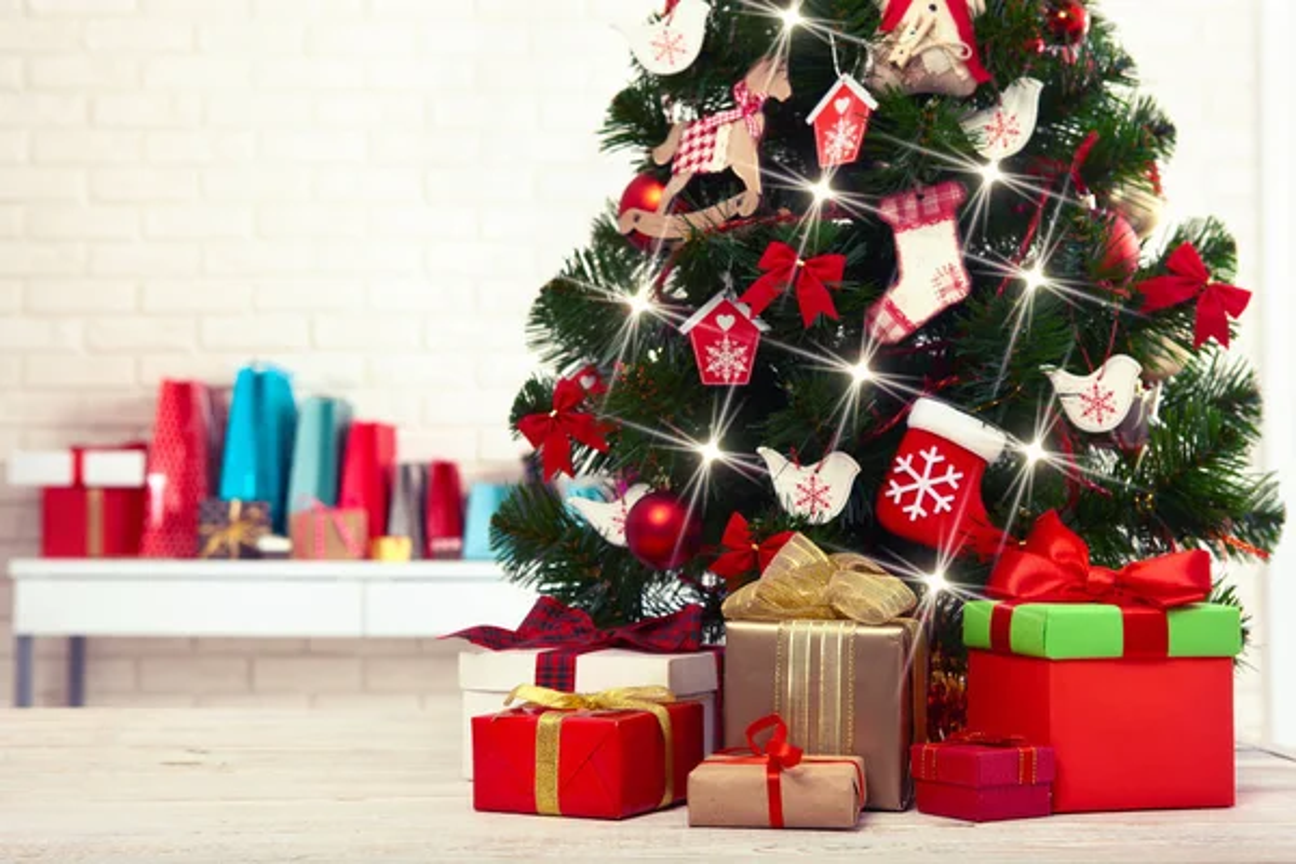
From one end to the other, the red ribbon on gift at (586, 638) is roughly 20 centimetres.
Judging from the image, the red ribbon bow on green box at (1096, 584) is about 16 centimetres long.
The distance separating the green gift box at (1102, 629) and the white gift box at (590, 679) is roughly 38 centimetres.
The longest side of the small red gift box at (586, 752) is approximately 16 centimetres.
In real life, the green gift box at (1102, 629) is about 19 centimetres long.
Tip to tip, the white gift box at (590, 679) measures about 19 centimetres.
